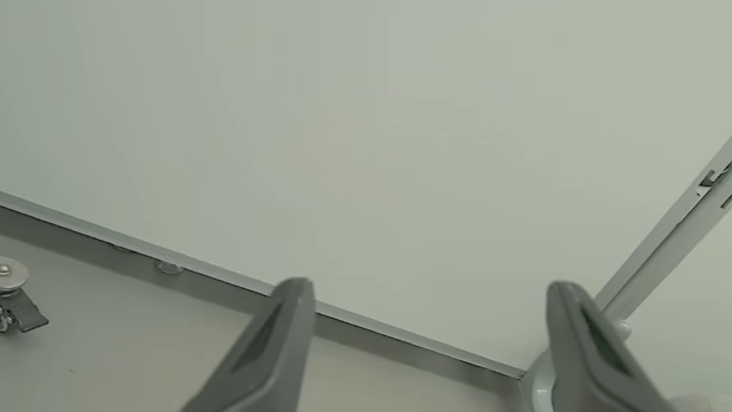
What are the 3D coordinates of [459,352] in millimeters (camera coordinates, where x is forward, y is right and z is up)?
(888, 148, -231)

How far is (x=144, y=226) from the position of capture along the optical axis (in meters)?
0.760

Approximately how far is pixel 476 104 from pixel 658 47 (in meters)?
0.220

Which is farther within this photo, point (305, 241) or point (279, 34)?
point (305, 241)

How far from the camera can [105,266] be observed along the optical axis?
32.07 inches

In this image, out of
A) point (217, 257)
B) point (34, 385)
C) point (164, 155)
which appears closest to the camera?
point (34, 385)

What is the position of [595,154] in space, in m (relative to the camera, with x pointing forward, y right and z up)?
(0.730, 0.296, 0.067)

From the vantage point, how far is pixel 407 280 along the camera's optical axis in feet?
2.684

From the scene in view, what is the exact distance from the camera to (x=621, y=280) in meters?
0.836

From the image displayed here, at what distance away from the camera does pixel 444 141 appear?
2.347ft

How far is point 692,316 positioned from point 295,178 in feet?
2.158

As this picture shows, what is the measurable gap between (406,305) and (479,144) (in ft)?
0.867

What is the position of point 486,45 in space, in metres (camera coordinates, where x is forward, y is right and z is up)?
(0.662, 0.137, 0.179)

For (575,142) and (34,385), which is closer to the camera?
(34,385)

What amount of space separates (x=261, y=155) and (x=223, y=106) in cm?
7.0

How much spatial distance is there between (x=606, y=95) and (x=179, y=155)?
51.5 centimetres

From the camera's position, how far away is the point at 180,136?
70.2cm

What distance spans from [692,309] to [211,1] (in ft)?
2.639

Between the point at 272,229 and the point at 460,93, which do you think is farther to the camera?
the point at 272,229

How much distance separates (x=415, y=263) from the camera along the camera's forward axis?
80.3 centimetres

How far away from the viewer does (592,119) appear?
0.710 meters

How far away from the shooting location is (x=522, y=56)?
0.670 m

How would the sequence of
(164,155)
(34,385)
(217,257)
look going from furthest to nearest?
(217,257)
(164,155)
(34,385)
